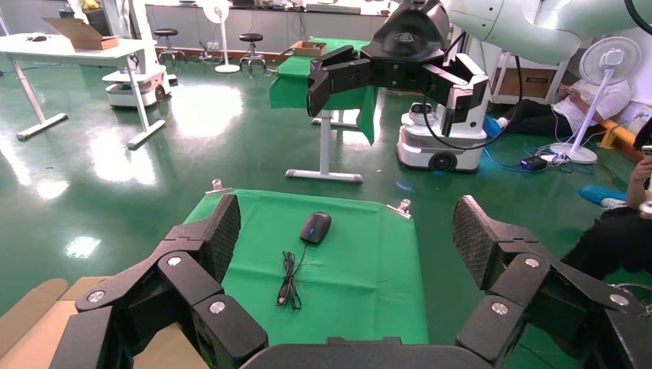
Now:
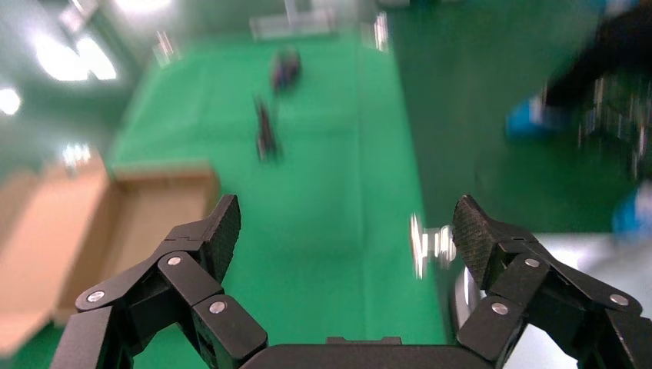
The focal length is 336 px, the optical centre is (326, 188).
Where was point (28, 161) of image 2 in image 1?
[49, 253]
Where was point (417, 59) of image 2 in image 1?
[432, 220]
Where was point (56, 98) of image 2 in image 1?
[98, 199]
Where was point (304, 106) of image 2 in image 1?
[327, 262]
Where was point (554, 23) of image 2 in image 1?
[559, 207]
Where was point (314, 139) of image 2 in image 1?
[333, 297]
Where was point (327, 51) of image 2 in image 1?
[355, 214]
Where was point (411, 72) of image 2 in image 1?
[426, 231]
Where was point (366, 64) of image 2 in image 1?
[388, 231]
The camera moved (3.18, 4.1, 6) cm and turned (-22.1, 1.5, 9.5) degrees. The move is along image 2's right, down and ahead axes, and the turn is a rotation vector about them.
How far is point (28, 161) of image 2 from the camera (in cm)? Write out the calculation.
Same point in image 1: (49, 253)
Lens distortion: small
With the camera's turn undone = (49, 253) rotated by (22.1, -1.5, -9.5) degrees = (45, 168)
Parallax in x = 45 - 28 = 17 px
Pixels from centre = 45 - 326 = -281 px
Depth = (focal length × move right - pixels from centre × move ahead) / parallax = (336 × 3.18 - (-281) × 6) / 17 = (1068.48 - (-1686)) / 17 = 2754.48 / 17 = 162.0 cm
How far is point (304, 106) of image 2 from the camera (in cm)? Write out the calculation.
Same point in image 1: (327, 262)
Lens distortion: small
With the camera's turn undone = (327, 262) rotated by (22.1, -1.5, -9.5) degrees = (319, 131)
Parallax in y = 131 - 106 = 25 px
Pixels from centre = 131 - 188 = -57 px
Depth = (focal length × move down - pixels from centre × move ahead) / parallax = (336 × 4.1 - (-57) × 6) / 25 = (1377.6 - (-342)) / 25 = 1719.6 / 25 = 68.8 cm
